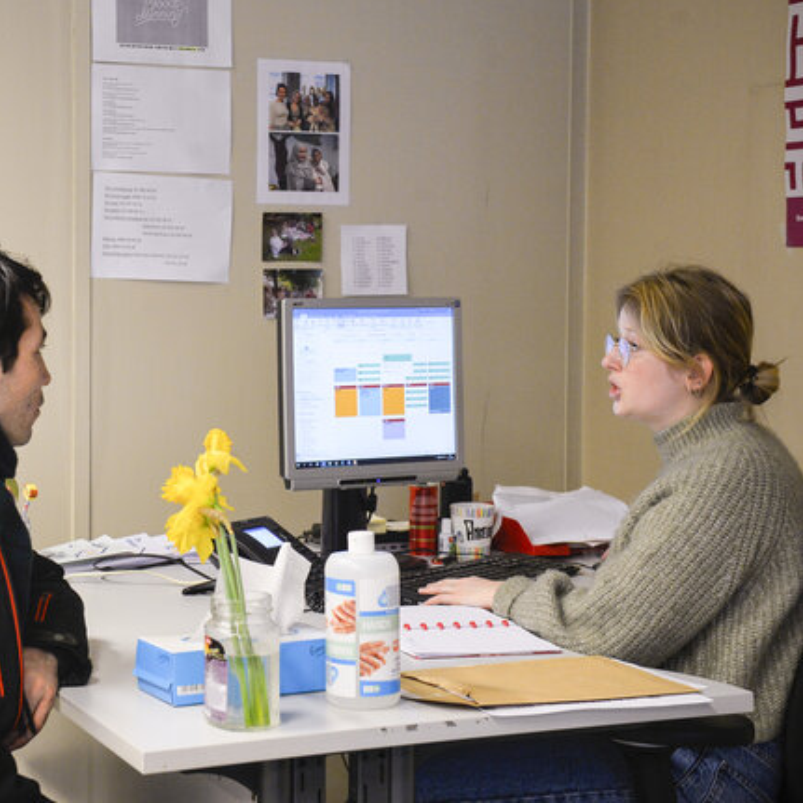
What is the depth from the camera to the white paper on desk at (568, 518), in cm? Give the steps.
Edge pixels: (495, 511), (628, 511)
Real span parallel to the image plane ≈ 26.9 cm
Span in pixels = 628 - 495 = 133 px
Focal length ≈ 1380 px
Distance = focal length · real span / span in pixels = 1380 · 26.9 / 133 = 279.1 cm
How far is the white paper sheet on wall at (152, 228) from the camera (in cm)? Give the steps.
Edge pixels: (90, 228), (231, 228)
Real span parallel to the image plane ≈ 34.2 cm
Span in pixels = 231 - 90 = 141 px
Distance = focal length · real span / span in pixels = 1380 · 34.2 / 141 = 334.7 cm
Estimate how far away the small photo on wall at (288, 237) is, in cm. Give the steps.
Edge pixels: (261, 237), (323, 237)
Real span parallel to the image plane ≈ 15.6 cm
Span in pixels = 323 - 261 = 62 px
Distance = focal length · real span / span in pixels = 1380 · 15.6 / 62 = 347.2 cm
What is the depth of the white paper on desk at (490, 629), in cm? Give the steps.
Edge pixels: (400, 648), (560, 648)
Real span parallel to the image plane ≈ 23.8 cm
Span in pixels = 560 - 400 = 160 px
Distance = focal length · real span / span in pixels = 1380 · 23.8 / 160 = 205.3 cm
